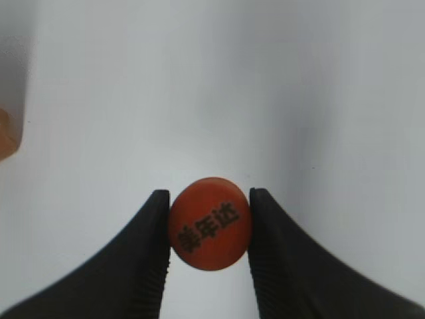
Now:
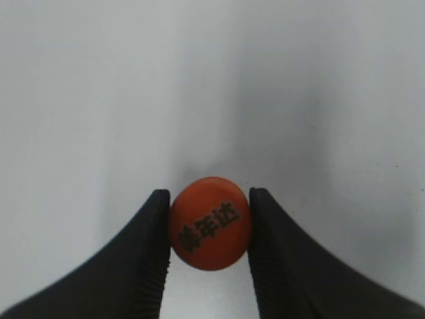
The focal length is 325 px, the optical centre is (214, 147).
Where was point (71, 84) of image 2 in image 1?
[125, 91]
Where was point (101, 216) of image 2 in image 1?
[142, 169]
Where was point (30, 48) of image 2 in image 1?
[99, 65]
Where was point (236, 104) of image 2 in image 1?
[223, 113]
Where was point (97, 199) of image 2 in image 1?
[140, 160]
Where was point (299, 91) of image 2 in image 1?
[259, 109]
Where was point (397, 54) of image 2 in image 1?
[315, 94]
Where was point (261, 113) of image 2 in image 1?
[236, 119]
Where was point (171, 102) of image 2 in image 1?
[185, 108]
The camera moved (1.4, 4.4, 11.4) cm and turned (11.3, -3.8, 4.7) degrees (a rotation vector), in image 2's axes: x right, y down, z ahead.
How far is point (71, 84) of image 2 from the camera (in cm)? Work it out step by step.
Same point in image 1: (125, 91)
Lens distortion: small
With the camera's turn undone = (125, 91) rotated by (-11.3, 3.8, -4.7) degrees = (147, 162)
Shift in y = 162 - 84 = 78 px
Pixels from centre = 162 - 147 = 15 px
Depth = (focal length * move down - pixels from centre * move ahead) / shift = (325 * 4.4 - 15 * 11.4) / 78 = (1430 - 171) / 78 = 1259 / 78 = 16.1 cm
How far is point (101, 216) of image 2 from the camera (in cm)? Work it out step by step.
Same point in image 1: (142, 169)
Lens distortion: small
With the camera's turn undone = (142, 169) rotated by (-11.3, 3.8, -4.7) degrees = (167, 240)
Shift in x = 167 - 101 = 66 px
Pixels from centre = 167 - 214 = -47 px
Depth = (focal length * move right - pixels from centre * move ahead) / shift = (325 * 1.4 - (-47) * 11.4) / 66 = (455 - (-535.8)) / 66 = 990.8 / 66 = 15.0 cm
